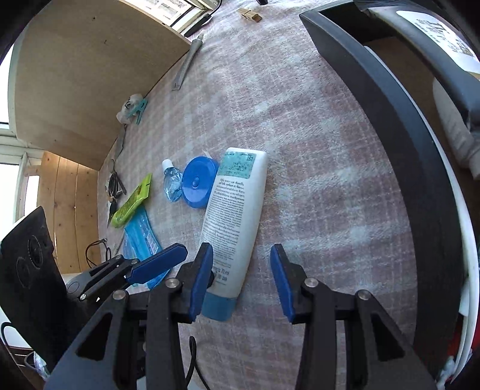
[request] Planning a pinch grasp on the white tube: how wide is it? In meters, please. No need to be exact. Answer in JSON.
[reply] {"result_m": 0.04}
[request] How far back from the lens is the white tube? In meters, please. No need to be exact. Answer in JSON.
[reply] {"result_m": 0.13}
